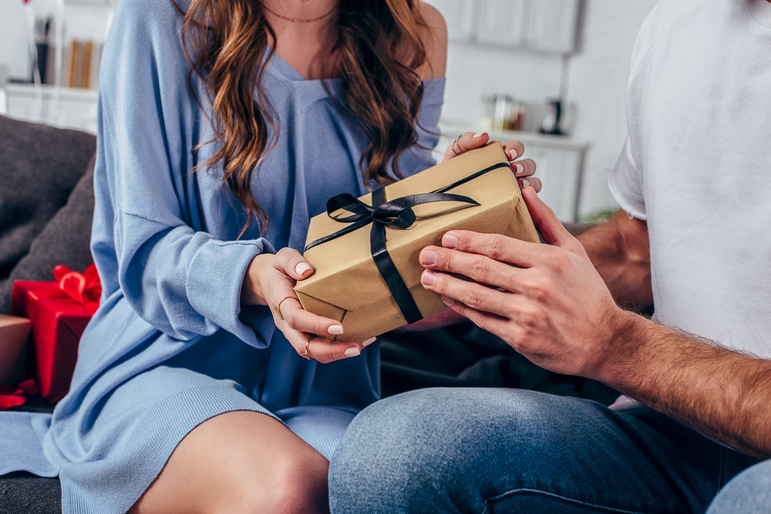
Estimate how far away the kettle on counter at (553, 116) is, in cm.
527.3
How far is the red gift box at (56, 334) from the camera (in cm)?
130.5
